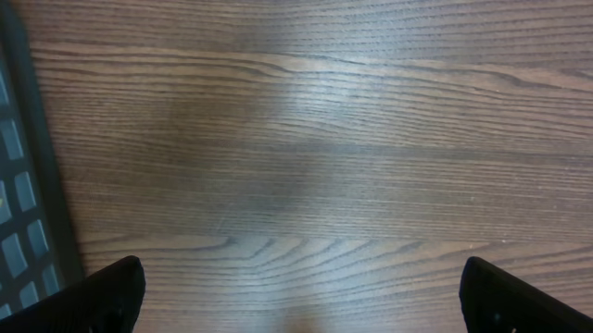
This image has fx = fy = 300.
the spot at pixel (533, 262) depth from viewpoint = 0.299m
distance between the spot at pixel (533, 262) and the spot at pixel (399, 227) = 0.146m
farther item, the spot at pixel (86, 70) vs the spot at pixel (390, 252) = the spot at pixel (390, 252)
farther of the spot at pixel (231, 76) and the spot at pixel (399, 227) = the spot at pixel (399, 227)
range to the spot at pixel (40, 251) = 0.237m
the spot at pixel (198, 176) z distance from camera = 0.264m
